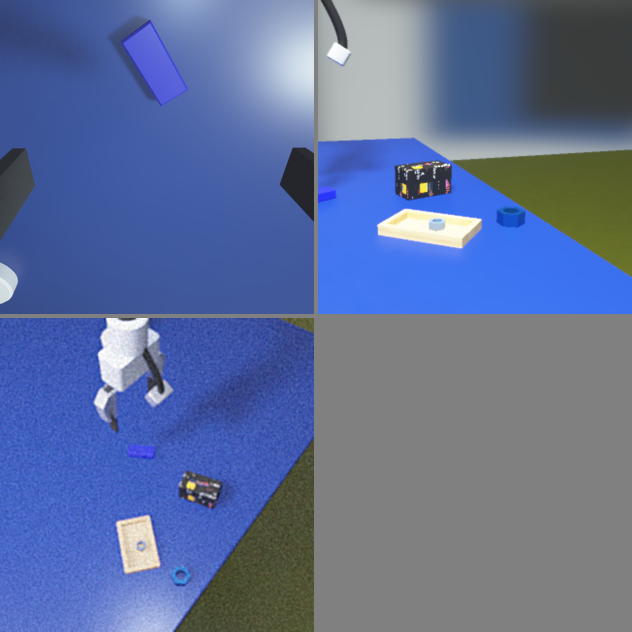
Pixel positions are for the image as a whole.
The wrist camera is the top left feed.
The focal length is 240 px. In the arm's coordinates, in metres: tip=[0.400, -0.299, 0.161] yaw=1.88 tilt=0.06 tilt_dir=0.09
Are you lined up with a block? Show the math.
Block: pixel (154, 63)
Where the gripper would land: (148, 87)
Gap right in the picture ≈ 0.004 m
Gap up in the picture ≈ 0.022 m
Picture right, in the arm's axes = (cos(yaw), sin(yaw)) = (cos(1.88), sin(1.88)) = (-0.304, 0.953)
Picture up, in the arm's axes = (-sin(yaw), cos(yaw)) = (-0.953, -0.304)
Move = gap right × picture right + gap up × picture up = 0.004 × (-0.304, 0.953) + 0.022 × (-0.953, -0.304) = (-0.022, -0.003) m
New position = tip + move = (0.400, -0.299) + (-0.022, -0.003) = (0.378, -0.302) m
Length of the move = √((-0.022)² + (-0.003)²) = 0.022 m
Lined up (within 0.02 m)? 0.022 ≥ 0.02, so no
